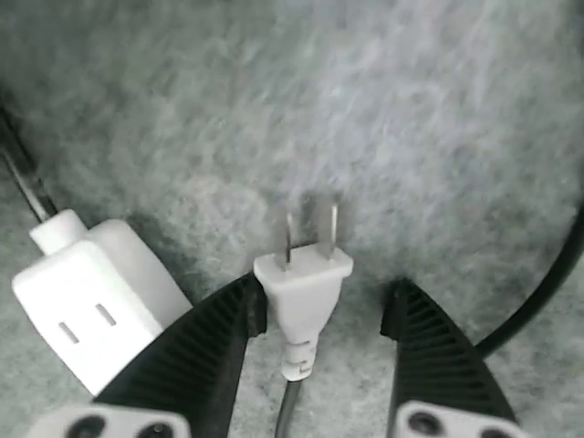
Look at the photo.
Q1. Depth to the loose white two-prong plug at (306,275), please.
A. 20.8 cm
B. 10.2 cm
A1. B. 10.2 cm

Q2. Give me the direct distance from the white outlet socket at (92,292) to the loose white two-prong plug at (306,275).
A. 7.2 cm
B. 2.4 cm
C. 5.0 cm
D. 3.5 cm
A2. C. 5.0 cm

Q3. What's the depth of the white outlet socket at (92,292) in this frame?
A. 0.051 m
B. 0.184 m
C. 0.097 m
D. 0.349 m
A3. C. 0.097 m

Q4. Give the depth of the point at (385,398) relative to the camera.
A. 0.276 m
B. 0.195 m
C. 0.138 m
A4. C. 0.138 m

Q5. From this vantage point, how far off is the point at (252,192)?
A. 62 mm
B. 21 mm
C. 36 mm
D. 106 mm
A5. D. 106 mm

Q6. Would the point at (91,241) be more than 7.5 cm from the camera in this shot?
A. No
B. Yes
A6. B. Yes

